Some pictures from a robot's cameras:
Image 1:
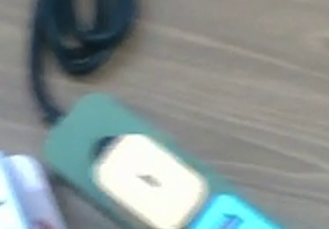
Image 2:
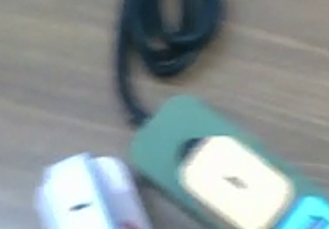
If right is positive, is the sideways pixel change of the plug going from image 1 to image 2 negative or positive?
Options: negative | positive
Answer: positive
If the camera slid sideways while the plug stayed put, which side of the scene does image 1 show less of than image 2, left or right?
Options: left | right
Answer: left
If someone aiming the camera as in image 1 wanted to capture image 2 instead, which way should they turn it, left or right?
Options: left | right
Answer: left
